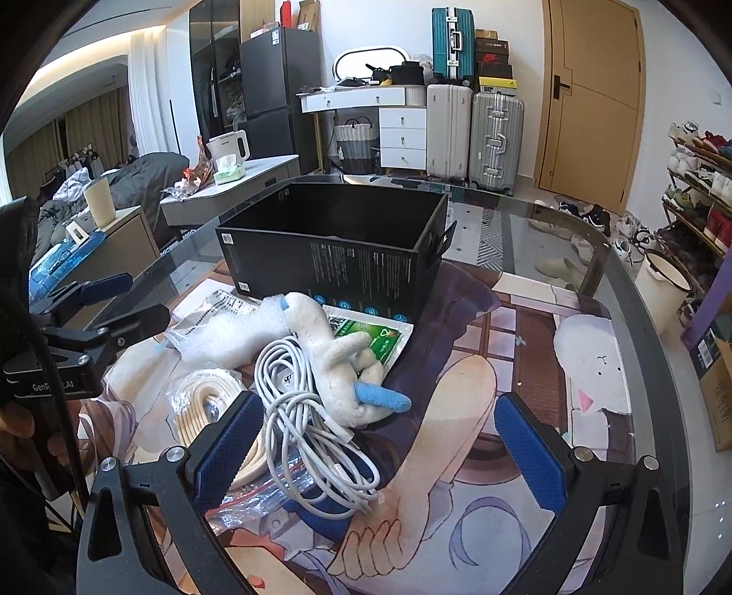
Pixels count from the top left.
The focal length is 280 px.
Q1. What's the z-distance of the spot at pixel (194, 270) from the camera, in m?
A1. I'd estimate 0.307m.

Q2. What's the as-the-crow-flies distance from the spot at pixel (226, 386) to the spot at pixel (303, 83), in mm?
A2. It comes to 2573mm.

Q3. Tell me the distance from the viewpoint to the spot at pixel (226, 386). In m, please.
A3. Approximately 0.156m.

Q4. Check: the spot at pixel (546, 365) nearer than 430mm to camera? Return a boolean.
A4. true

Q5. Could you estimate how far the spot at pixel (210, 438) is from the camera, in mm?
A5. Looks like 69mm.

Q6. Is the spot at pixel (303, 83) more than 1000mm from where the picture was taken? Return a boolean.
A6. true

